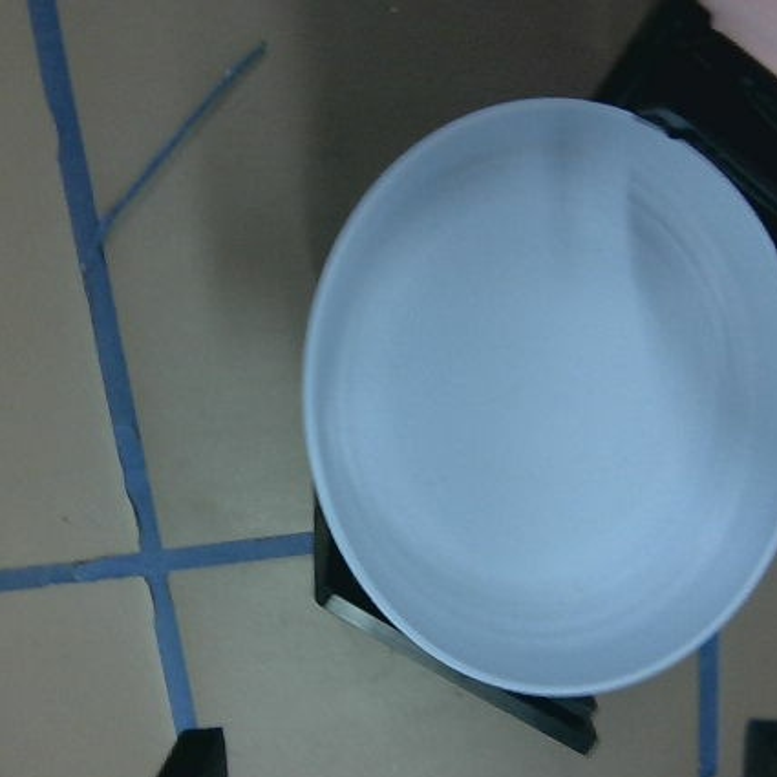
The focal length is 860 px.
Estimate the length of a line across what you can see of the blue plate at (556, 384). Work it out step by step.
Actual size ~ 19.9 cm
Edge pixels: (557, 99), (557, 699)
Size in the image = 699 - 99 = 600 px
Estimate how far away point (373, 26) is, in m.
0.312
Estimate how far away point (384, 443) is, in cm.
32.1
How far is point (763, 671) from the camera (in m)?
0.425
